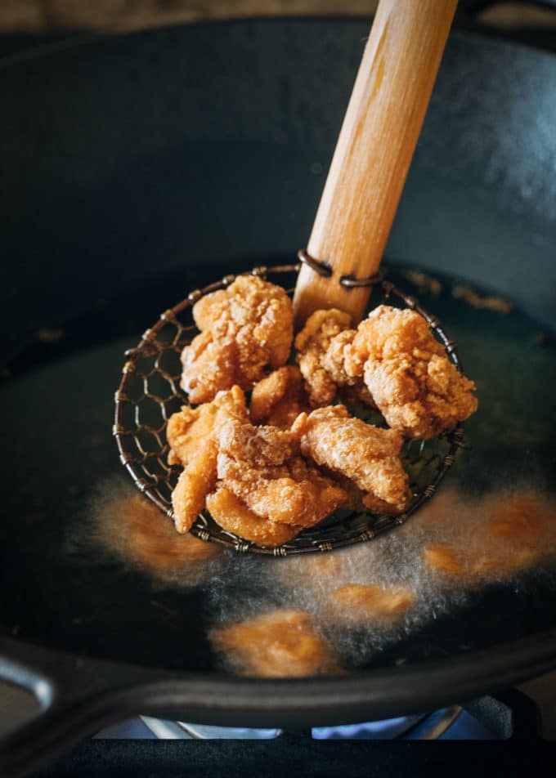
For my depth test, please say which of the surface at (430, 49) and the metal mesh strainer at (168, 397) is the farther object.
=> the metal mesh strainer at (168, 397)
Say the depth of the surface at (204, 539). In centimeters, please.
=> about 42.7cm
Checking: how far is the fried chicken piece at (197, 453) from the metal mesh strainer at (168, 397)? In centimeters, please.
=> about 7.7cm
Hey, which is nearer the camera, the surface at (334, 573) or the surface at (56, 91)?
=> the surface at (334, 573)
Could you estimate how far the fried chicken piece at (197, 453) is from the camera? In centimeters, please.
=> about 43.2cm
